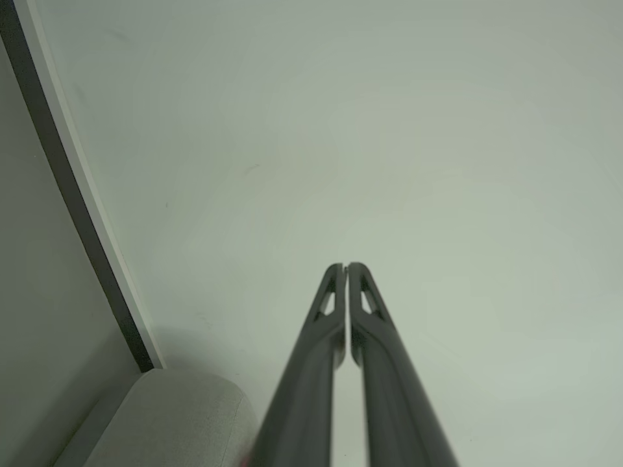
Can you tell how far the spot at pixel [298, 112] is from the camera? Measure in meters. About 0.535 m
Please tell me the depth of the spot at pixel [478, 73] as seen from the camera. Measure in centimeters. About 48.6 cm
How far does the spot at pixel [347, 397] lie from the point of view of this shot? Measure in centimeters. About 81.4 cm
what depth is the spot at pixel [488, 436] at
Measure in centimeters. About 90.3 cm
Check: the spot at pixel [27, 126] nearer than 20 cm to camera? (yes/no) No
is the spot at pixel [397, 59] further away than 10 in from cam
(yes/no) Yes
